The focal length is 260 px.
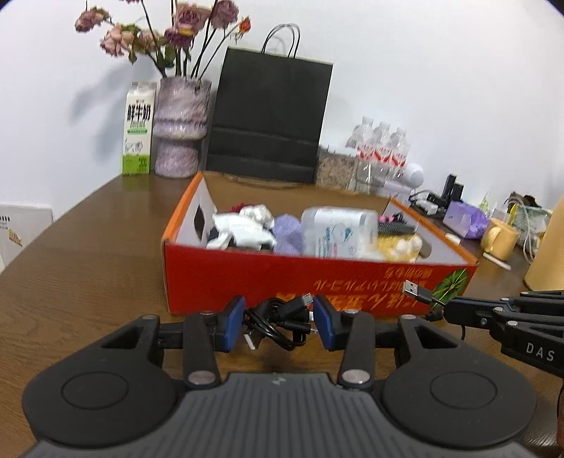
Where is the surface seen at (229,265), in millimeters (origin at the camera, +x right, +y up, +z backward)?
(-37, -22, -189)

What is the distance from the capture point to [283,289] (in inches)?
8.17

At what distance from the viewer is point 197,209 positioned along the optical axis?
0.986 feet

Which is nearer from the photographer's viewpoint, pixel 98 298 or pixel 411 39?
pixel 98 298

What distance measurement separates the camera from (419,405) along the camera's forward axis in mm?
44

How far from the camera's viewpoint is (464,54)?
0.608m

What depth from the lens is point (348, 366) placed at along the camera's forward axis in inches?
2.53

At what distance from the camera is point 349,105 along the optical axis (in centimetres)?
67.9

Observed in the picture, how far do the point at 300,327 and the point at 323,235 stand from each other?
6.55 inches

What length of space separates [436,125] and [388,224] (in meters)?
0.694

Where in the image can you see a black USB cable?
[418, 291]

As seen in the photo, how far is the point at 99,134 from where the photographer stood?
1.970 feet

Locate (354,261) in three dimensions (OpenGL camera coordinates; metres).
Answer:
(0.059, -0.021, -0.204)

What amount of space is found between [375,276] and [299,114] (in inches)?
18.84

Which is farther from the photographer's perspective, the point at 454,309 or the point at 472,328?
the point at 472,328

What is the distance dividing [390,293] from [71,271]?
1.107 ft

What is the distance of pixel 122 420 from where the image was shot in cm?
3.7

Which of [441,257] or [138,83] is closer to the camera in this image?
[441,257]
